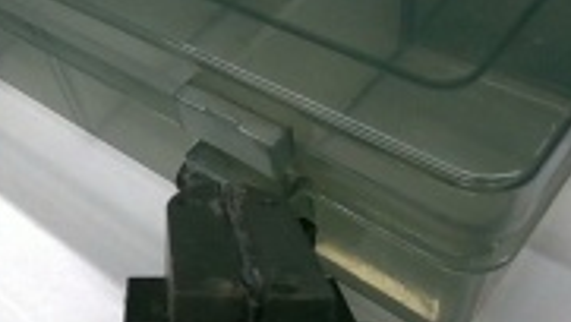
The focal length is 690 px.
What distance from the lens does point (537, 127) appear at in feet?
0.306

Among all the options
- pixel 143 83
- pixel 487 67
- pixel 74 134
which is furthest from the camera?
pixel 74 134

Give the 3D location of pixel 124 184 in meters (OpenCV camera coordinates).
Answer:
(-0.038, 0.006, 0.157)

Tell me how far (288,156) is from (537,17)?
0.040m

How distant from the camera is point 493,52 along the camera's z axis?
0.102 metres

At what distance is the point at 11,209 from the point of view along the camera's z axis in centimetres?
15.4

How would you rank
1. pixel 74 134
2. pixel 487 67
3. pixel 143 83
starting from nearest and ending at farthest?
pixel 487 67, pixel 143 83, pixel 74 134

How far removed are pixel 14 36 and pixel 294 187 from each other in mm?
83

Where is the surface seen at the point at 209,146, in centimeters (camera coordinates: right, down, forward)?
(-1.1, -0.2, 10.0)

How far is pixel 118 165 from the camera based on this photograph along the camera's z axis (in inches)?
6.31

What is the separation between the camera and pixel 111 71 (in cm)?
12.9

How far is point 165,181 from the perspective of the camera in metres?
0.156

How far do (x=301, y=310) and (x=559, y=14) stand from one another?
0.201 feet

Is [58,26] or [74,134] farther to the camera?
[74,134]

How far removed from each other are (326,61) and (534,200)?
0.034 metres

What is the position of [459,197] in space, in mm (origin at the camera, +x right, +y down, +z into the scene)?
(21, 5, 92)

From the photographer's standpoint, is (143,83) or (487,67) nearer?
(487,67)

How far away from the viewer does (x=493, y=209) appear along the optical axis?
3.61 inches

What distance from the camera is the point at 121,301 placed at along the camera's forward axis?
137mm

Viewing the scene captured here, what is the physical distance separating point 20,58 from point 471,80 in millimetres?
106

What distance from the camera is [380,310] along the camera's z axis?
0.393 feet

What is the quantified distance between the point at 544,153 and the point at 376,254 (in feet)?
0.109
